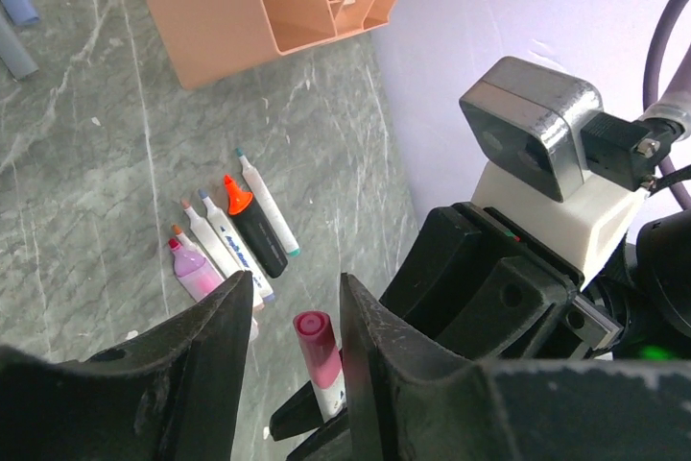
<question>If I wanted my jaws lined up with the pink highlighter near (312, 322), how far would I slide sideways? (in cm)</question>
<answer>right by 0.6 cm</answer>
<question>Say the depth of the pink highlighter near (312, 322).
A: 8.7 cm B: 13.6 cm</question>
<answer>B: 13.6 cm</answer>
